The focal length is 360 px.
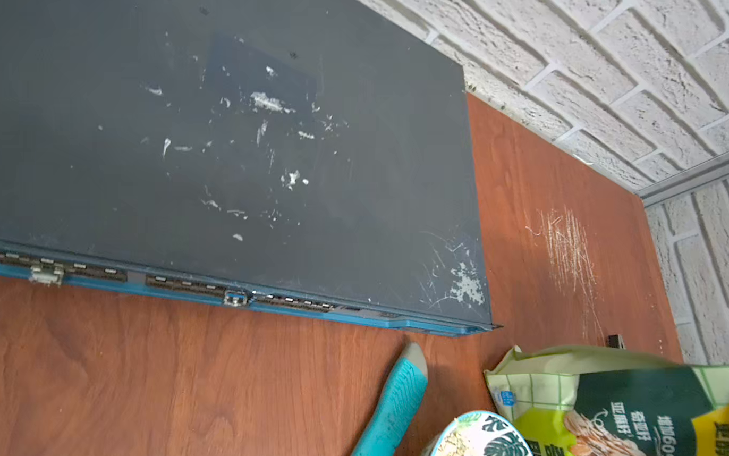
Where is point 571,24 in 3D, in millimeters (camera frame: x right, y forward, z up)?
(251, 479, 229)

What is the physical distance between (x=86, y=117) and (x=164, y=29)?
0.275ft

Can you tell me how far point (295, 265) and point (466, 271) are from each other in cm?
16.0

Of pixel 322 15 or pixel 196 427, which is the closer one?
pixel 196 427

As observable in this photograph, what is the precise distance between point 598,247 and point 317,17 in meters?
0.508

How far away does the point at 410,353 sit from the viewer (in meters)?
0.293

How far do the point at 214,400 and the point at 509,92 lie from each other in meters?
0.544

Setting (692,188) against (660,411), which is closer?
(660,411)

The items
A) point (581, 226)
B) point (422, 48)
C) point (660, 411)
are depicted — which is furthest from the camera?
point (581, 226)

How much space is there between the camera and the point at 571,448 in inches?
10.34

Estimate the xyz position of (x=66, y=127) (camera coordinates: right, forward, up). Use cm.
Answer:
(-16.4, 19.7, 5.0)

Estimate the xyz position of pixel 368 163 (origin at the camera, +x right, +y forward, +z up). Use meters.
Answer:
(0.002, 0.303, 0.047)

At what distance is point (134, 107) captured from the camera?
221mm

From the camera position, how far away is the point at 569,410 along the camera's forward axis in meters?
0.274

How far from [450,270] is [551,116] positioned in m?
0.409

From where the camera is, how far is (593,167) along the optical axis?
2.290 ft

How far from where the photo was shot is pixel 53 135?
19.3cm

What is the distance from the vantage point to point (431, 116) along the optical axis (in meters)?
0.371

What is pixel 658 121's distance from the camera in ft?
1.978

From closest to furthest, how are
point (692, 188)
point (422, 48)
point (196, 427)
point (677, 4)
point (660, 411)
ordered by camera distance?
point (196, 427)
point (660, 411)
point (422, 48)
point (677, 4)
point (692, 188)

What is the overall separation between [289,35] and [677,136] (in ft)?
2.159

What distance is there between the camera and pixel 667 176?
2.326ft

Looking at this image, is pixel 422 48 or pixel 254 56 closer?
pixel 254 56
